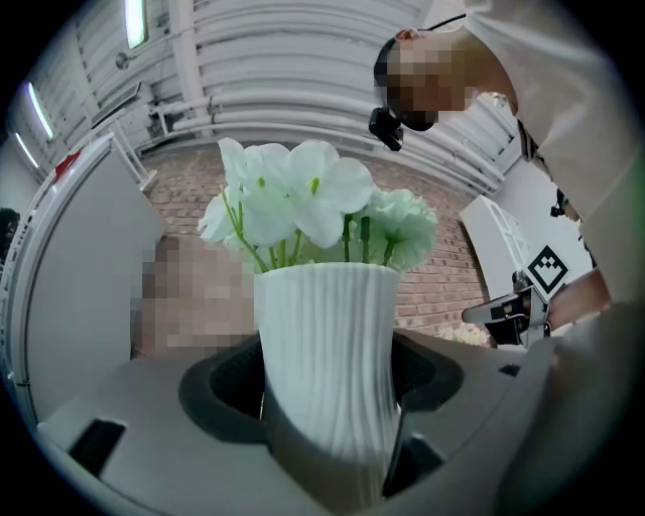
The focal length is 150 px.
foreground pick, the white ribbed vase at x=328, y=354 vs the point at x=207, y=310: The white ribbed vase at x=328, y=354.
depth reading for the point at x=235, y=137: 1131 millimetres.
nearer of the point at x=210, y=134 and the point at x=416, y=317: The point at x=416, y=317.
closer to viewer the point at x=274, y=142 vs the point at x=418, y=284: The point at x=418, y=284.
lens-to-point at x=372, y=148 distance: 1240 millimetres.
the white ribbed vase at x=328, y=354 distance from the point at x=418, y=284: 892 millimetres.
